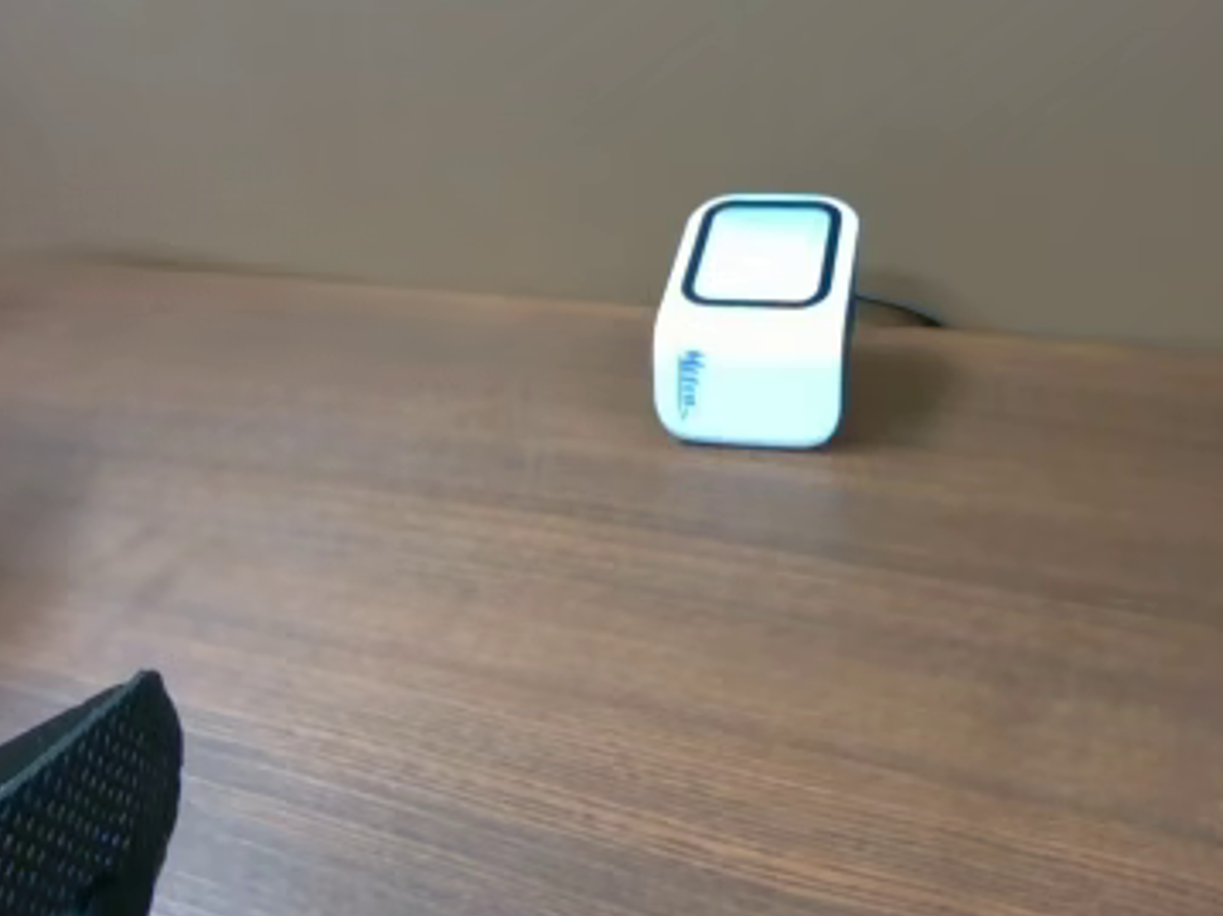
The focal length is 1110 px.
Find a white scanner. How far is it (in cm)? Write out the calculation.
Location: (757, 301)
Opposite edges: (660, 312), (850, 325)
Size in the image = √((850 - 660)² + (325 - 312)²) = 190 px
Actual size ≈ 9.0 cm
Depth = focal length × actual size / size in the image = 1110 × 9.0 / 190 = 52.6 cm
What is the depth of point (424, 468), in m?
0.531
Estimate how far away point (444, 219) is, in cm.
72.9
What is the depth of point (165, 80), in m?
0.755
